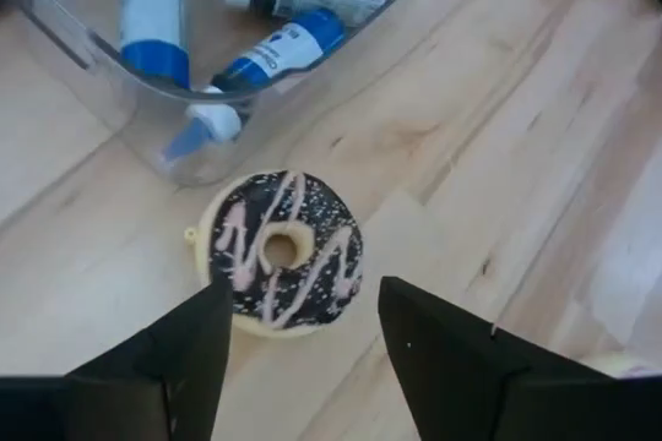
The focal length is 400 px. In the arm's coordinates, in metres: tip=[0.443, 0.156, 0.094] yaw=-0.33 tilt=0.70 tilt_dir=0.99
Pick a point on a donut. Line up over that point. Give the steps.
Donut: at (292, 298)
Where the gripper would land: (266, 318)
Gap right in the picture ≈ 0.012 m
Gap up in the picture ≈ 0.008 m
Picture right, in the arm's axes = (cos(yaw), sin(yaw)) = (cos(-0.33), sin(-0.33)) = (0.946, -0.324)
Picture up, in the arm's axes = (-sin(yaw), cos(yaw)) = (0.324, 0.946)
Move = gap right × picture right + gap up × picture up = 0.012 × (0.946, -0.324) + 0.008 × (0.324, 0.946) = (0.014, 0.004) m
New position = tip + move = (0.443, 0.156) + (0.014, 0.004) = (0.457, 0.160) m
Distance to move = √(0.014² + 0.004²) = 0.015 m
Lined up before the move (within 0.02 m)? 0.015 < 0.02, so yes
